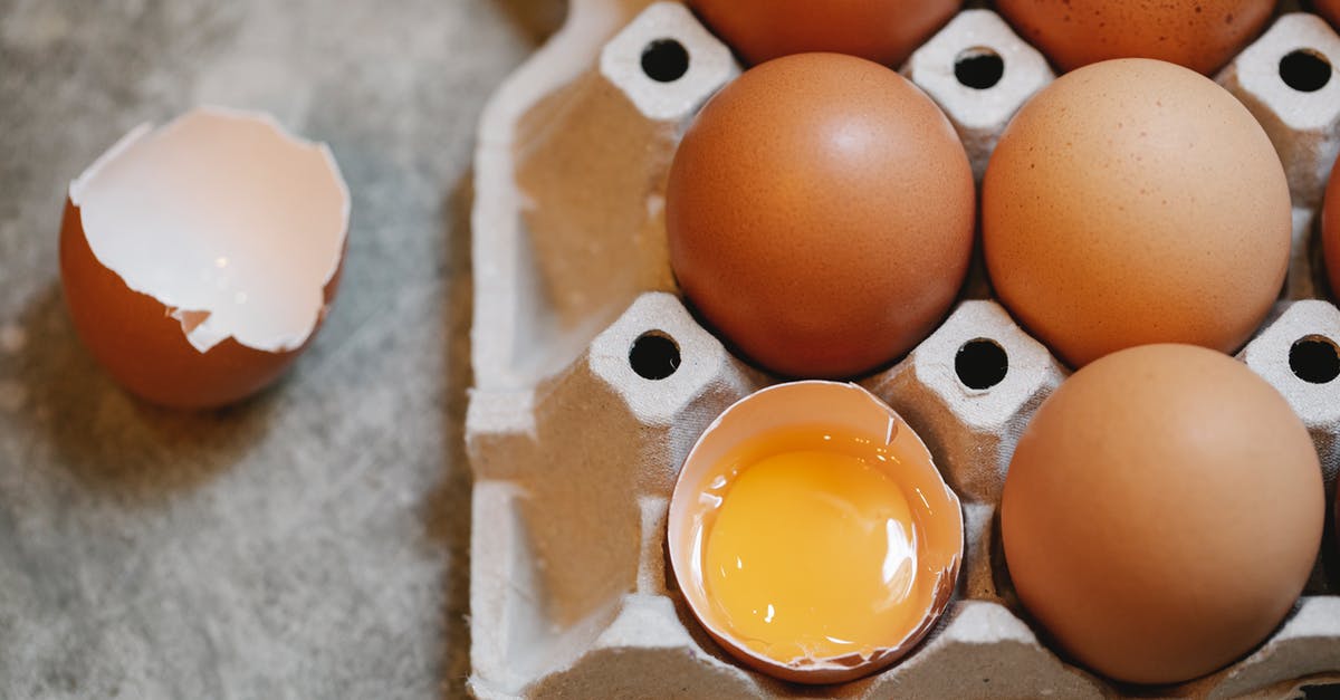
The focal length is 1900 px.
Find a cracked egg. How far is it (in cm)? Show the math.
Pixel: (813, 534)
Edges: (752, 394), (876, 671)
Span in pixels = sqrt((876 - 752)^2 + (671 - 394)^2) = 303 px
Physical span ≈ 4.5 cm
Depth = focal length * physical span / span in pixels = 1900 * 4.5 / 303 = 28.2 cm
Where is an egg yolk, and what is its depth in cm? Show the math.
Pixel: (812, 553)
Edges: (802, 440), (823, 658)
Span in pixels = sqrt((823 - 802)^2 + (658 - 440)^2) = 219 px
Physical span ≈ 3.2 cm
Depth = focal length * physical span / span in pixels = 1900 * 3.2 / 219 = 27.8 cm
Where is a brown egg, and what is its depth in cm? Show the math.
Pixel: (1161, 514)
Edges: (1106, 674), (1215, 353)
Span in pixels = sqrt((1215 - 1106)^2 + (674 - 353)^2) = 339 px
Physical span ≈ 4.5 cm
Depth = focal length * physical span / span in pixels = 1900 * 4.5 / 339 = 25.2 cm
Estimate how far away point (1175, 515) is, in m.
0.247
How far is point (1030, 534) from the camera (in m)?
0.259
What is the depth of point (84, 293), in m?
0.303
